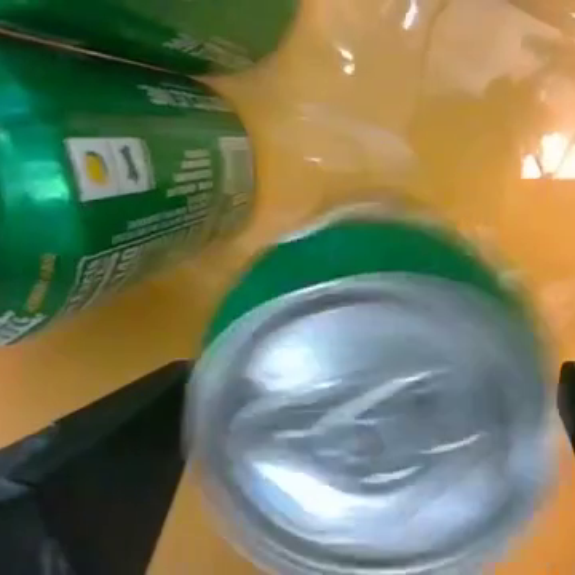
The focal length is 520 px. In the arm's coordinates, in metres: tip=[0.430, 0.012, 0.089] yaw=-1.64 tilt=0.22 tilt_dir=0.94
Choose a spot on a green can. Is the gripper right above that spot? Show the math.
Green can: at (374, 406)
Where the gripper would land: (381, 382)
Gap right in the picture ≈ 0.001 m
Gap up in the picture ≈ 0.005 m (as if seen from straight overhead; perspective puts the point's pixel below the landing spot)
Picture right, in the arm's axes = (cos(yaw), sin(yaw)) = (cos(-1.64), sin(-1.64)) = (-0.069, -0.998)
Picture up, in the arm's axes = (-sin(yaw), cos(yaw)) = (0.998, -0.069)
Move = gap right × picture right + gap up × picture up = 0.001 × (-0.069, -0.998) + 0.005 × (0.998, -0.069) = (0.005, -0.001) m
Goal = tip + move = (0.430, 0.012) + (0.005, -0.001) = (0.435, 0.011) m
Distance to move = √(0.005² + (-0.001)²) = 0.005 m
Lined up (within 0.02 m)? 0.005 < 0.02, so yes
